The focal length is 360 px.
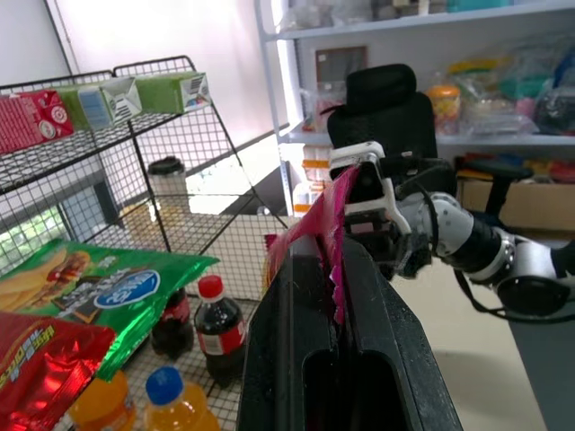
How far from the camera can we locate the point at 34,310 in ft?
0.919

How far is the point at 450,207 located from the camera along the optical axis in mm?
351

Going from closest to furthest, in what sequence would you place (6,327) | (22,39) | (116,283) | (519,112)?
1. (6,327)
2. (116,283)
3. (22,39)
4. (519,112)

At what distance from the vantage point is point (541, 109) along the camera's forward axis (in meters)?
1.374

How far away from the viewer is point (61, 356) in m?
0.206

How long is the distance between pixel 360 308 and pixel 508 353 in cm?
48.6

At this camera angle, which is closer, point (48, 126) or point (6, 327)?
point (6, 327)

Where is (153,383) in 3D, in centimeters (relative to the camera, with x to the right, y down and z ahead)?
(-10.9, 13.6, 28.3)

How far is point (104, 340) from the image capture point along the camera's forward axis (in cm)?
22.2

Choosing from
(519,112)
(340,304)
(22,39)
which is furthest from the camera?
(519,112)

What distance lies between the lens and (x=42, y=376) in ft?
0.643

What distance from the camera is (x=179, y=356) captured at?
46.2cm

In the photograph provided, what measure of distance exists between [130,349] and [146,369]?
9.12 inches

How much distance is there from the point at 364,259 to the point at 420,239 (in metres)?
0.231

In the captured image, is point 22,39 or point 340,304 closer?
point 340,304

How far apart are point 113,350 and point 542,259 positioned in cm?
39.7

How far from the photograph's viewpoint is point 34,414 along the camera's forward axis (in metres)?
0.185

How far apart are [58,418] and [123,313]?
8.2cm

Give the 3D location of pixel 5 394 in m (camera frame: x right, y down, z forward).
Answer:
(-0.153, 0.097, 0.190)

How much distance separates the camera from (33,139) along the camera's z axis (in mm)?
291

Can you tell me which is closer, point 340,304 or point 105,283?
point 340,304

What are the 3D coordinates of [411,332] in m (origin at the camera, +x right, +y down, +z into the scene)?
(0.023, 0.021, 0.065)

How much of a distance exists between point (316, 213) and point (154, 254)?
0.286 meters
